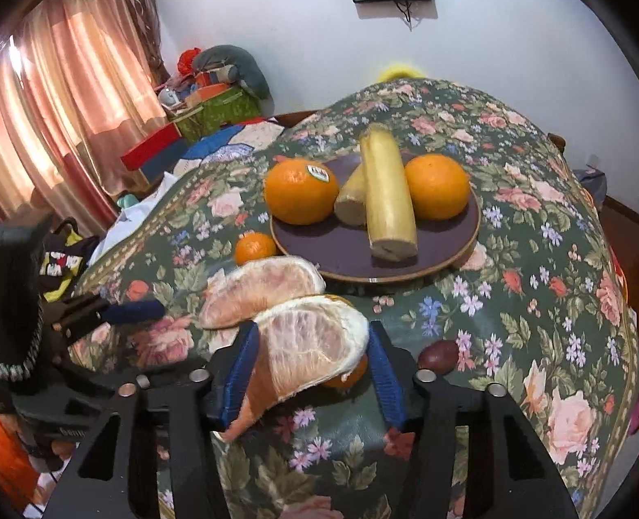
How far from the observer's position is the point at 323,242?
0.710 feet

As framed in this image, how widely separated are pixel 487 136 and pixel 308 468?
48.6 centimetres

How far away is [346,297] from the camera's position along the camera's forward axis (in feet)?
0.575

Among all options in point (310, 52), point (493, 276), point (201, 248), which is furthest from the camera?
point (310, 52)

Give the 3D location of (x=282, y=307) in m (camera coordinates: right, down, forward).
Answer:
(-0.019, 0.025, 0.128)

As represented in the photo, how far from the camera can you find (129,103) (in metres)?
1.079

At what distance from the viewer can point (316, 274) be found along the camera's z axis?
0.155 meters

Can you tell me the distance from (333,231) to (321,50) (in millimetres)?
1464

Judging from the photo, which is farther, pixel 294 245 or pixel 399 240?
pixel 294 245

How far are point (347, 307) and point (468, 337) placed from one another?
0.289 feet

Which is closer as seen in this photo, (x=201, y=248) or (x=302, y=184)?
(x=302, y=184)

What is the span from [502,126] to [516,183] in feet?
0.708

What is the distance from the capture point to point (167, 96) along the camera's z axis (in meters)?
1.284

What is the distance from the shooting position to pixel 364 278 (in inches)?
6.41

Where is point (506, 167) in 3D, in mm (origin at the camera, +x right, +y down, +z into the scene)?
(254, -125, 256)

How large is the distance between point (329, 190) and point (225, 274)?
4.61 inches

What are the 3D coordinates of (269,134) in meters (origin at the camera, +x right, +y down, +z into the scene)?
(-0.195, -0.496, 0.899)

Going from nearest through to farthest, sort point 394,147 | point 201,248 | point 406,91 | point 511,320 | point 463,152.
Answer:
point 511,320 < point 394,147 < point 201,248 < point 463,152 < point 406,91

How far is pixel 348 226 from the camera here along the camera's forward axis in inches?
8.86

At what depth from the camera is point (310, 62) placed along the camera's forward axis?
1.174 meters

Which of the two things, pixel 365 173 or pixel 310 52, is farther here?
pixel 310 52

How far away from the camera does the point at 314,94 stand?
1.346 metres

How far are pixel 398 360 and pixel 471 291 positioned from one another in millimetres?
108
